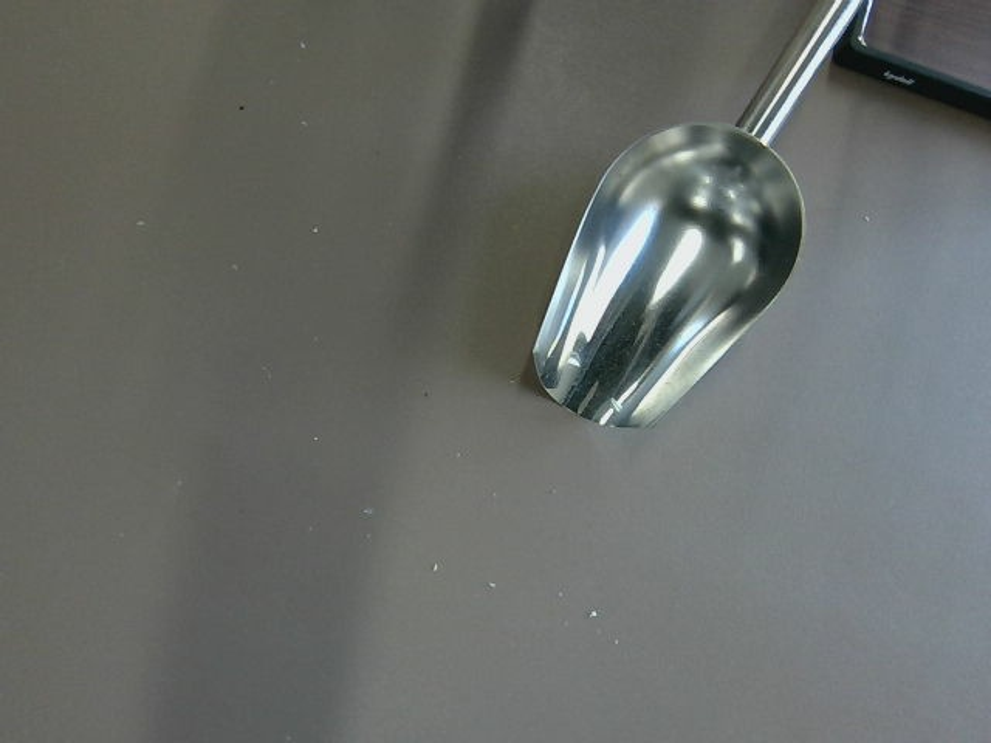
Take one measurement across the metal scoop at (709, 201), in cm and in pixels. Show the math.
True span ~ 9.2 cm
Opposite edges: (618, 156), (798, 246)
Span in pixels = sqrt((798 - 618)**2 + (246 - 156)**2) = 201 px
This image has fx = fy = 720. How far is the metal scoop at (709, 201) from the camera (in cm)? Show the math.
Depth = focal length * true span / span in pixels = 720 * 9.2 / 201 = 33.0 cm
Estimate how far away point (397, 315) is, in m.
0.352
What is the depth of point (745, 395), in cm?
36.3
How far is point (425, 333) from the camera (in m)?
0.353
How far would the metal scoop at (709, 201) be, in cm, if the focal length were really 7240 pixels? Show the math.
Depth = focal length * true span / span in pixels = 7240 * 9.2 / 201 = 331.4 cm
